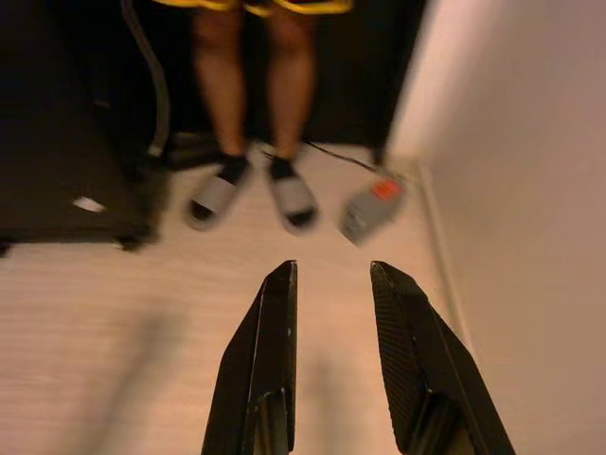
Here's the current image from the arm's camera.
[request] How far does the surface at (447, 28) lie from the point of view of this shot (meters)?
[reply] ~0.870 m
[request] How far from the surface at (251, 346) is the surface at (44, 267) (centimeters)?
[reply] ~105.3 cm
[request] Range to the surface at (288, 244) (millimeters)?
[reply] ~1017 mm
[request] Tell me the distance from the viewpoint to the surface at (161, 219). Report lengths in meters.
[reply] ~1.040 m
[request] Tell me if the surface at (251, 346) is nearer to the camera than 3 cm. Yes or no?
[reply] no
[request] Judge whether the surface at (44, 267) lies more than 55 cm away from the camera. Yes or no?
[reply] yes
